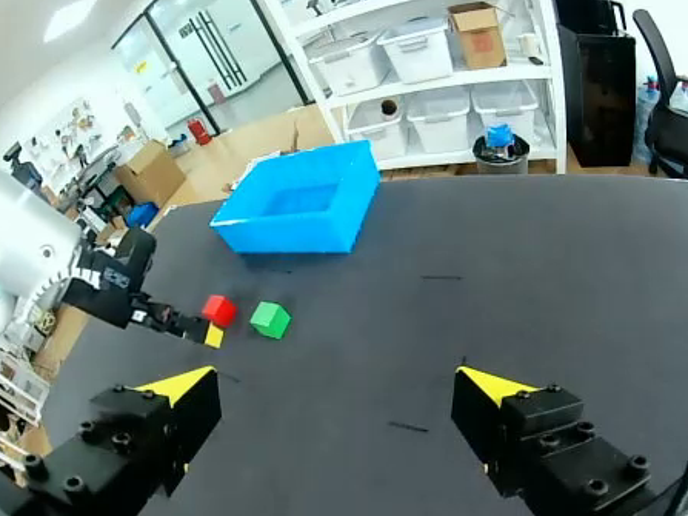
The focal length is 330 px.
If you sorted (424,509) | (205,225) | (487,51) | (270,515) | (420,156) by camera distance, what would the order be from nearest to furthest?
(424,509)
(270,515)
(205,225)
(487,51)
(420,156)

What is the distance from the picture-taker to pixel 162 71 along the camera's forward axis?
347.3 centimetres

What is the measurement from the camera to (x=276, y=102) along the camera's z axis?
357.1 cm

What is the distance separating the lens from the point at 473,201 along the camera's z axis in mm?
396

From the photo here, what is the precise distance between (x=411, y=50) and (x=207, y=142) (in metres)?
3.772

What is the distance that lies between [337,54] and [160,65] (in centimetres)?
375.2

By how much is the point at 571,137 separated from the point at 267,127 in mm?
2996

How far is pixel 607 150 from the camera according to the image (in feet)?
3.776

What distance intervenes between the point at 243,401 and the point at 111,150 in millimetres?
4373

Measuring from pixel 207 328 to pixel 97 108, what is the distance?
504.7 centimetres

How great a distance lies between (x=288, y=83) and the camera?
334.5 centimetres

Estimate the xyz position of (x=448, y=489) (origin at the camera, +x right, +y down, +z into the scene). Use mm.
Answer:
(80, 178, 195)

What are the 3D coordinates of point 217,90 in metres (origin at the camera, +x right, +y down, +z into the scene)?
(-1.650, -2.185, 3.614)

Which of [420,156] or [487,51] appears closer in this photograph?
[487,51]

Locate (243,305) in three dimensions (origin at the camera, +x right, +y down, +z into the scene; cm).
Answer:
(-13.8, 6.5, 43.1)

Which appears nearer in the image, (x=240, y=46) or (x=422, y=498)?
(x=422, y=498)

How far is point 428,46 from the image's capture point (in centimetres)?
106.4

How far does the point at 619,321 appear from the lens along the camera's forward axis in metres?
0.215

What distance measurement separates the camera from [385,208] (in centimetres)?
45.4

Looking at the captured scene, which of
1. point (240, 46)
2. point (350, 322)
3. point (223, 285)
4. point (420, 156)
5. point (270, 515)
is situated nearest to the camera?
point (270, 515)

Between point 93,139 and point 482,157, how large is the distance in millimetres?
4809

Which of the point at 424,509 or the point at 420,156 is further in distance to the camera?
the point at 420,156

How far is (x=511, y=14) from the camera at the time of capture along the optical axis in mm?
1144
